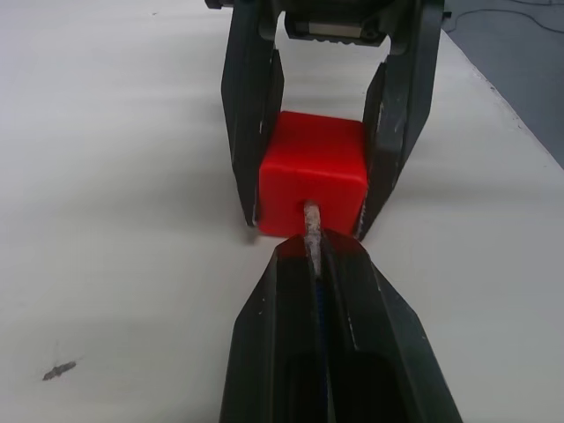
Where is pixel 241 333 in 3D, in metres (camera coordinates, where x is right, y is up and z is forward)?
(-0.008, -0.024, 0.067)

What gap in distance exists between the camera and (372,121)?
0.102 meters

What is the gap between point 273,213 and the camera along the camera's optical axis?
0.347 ft

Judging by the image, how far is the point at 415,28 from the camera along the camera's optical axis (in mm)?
97

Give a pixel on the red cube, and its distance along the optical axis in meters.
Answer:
(314, 176), 0.094 meters

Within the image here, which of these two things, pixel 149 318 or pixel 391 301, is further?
pixel 149 318

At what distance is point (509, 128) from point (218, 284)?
0.141 m

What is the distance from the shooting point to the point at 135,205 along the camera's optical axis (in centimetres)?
12.3

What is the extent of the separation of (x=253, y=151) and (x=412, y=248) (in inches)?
2.26

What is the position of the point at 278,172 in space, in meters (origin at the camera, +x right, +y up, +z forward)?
(-0.001, 0.010, 0.097)

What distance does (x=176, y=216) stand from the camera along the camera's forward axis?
119 mm

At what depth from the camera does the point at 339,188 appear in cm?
9.5

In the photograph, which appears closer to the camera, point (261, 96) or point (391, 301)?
point (391, 301)

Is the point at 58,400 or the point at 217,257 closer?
the point at 58,400

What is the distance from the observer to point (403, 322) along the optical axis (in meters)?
0.065

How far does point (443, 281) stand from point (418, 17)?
0.076 metres

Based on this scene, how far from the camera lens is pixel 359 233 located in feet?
0.350

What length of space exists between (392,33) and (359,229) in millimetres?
63
